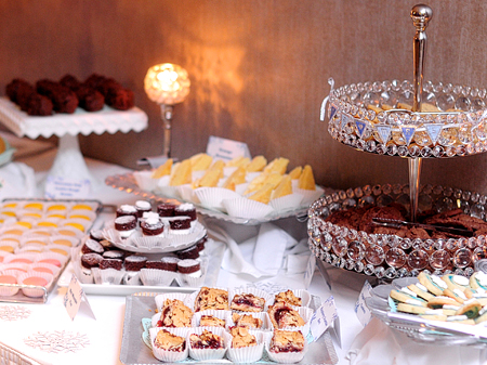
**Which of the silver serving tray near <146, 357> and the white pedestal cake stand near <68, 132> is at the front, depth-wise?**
The silver serving tray

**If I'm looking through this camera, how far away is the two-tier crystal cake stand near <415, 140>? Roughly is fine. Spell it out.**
Six feet

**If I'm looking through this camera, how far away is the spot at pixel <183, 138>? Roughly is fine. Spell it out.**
Eight feet

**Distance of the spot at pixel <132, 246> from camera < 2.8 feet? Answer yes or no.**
No

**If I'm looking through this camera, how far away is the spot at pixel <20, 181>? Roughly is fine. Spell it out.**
Eight feet

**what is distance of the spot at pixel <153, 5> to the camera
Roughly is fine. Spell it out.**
Eight feet

